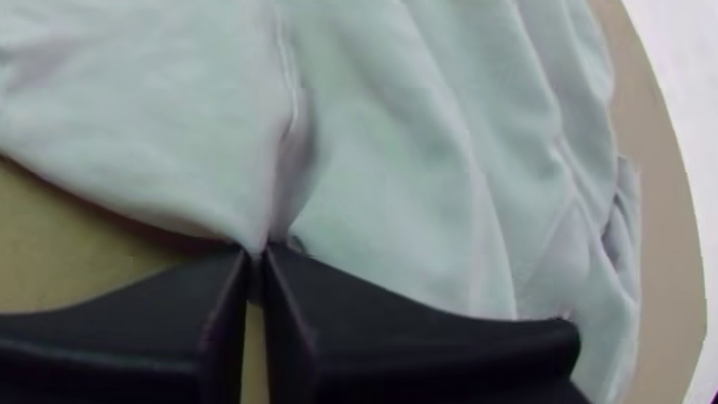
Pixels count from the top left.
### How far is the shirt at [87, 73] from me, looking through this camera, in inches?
Close to 4 in.

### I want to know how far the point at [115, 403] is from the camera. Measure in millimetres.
Roughly 37 mm from the viewpoint.

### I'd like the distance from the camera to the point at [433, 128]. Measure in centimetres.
I'd estimate 13 cm.

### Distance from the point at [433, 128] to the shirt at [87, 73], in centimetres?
Roughly 10 cm in a straight line.

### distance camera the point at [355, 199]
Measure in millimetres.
123 mm from the camera.

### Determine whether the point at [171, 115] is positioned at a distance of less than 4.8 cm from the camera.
nope

